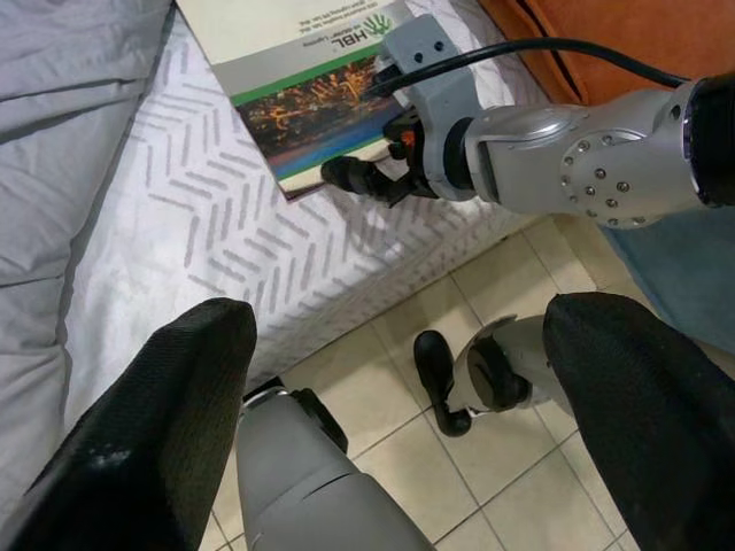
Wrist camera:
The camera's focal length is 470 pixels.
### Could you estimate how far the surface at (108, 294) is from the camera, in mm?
343

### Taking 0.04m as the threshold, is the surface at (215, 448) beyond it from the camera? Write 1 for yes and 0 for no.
1

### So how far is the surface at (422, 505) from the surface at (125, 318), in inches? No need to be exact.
25

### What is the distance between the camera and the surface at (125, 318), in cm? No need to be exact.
35

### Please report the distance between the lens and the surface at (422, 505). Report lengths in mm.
796

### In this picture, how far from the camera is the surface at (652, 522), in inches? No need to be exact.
3

